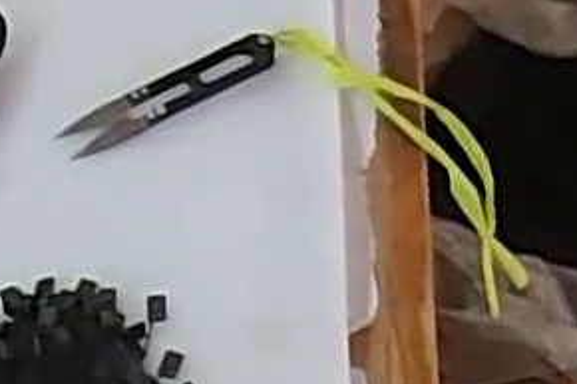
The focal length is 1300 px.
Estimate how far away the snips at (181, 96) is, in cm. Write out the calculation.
Endpoints: (61, 139), (273, 36)
Real size: about 10.2 cm
Apparent size = sqrt((273 - 61)^2 + (139 - 36)^2) = 236 px
Distance = focal length * real size / apparent size = 1300 * 10.2 / 236 = 56.2 cm
